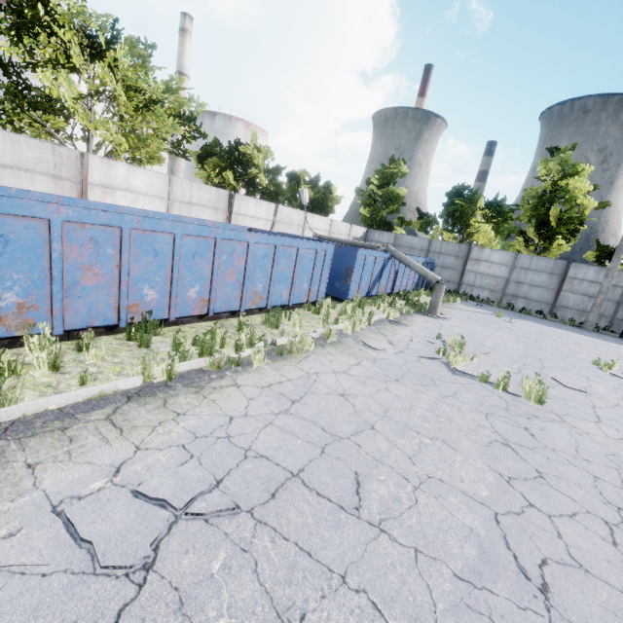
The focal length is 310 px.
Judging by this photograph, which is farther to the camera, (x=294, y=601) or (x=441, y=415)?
(x=441, y=415)

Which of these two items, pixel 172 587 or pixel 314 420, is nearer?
pixel 172 587

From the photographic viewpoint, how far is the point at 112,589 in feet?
7.03

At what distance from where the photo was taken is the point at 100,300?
5543 millimetres

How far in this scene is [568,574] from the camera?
2879 millimetres

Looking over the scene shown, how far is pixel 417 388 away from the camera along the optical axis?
6.18 metres

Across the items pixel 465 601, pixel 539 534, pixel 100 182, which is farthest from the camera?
pixel 100 182

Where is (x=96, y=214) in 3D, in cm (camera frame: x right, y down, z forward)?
(-350, -158, 508)

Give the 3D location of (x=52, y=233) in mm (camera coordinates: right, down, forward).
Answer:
(-3914, -1182, 4699)

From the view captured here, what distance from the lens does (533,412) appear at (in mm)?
6125

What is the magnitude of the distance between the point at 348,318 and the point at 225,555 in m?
7.75

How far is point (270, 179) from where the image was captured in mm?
17281

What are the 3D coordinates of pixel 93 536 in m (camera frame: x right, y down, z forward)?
(-1.68, 1.75, 2.41)

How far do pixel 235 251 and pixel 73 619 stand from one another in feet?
21.6

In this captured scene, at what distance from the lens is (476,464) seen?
13.8 feet

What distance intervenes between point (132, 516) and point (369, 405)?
3.58m

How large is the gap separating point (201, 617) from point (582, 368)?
12232 millimetres

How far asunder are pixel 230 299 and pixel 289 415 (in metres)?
4.24

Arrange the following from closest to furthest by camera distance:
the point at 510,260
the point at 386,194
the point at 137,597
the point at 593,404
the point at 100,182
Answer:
the point at 137,597 → the point at 593,404 → the point at 100,182 → the point at 510,260 → the point at 386,194

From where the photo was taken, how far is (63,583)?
2125mm

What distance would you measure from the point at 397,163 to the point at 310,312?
22481 mm

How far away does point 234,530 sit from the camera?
107 inches

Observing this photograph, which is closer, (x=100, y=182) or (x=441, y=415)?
(x=441, y=415)
